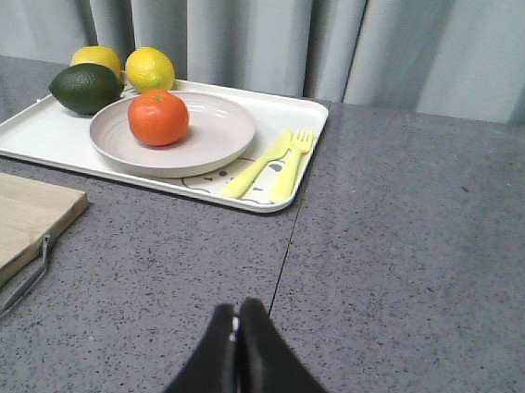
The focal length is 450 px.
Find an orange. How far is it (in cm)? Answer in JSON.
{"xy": [158, 113], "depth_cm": 51.8}
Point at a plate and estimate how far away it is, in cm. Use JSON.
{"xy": [222, 128], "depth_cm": 59.0}
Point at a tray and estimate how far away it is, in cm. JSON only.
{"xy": [45, 134], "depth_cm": 57.4}
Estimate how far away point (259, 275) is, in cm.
39.1
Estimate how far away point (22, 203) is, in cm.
43.7
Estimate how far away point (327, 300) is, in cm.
37.1
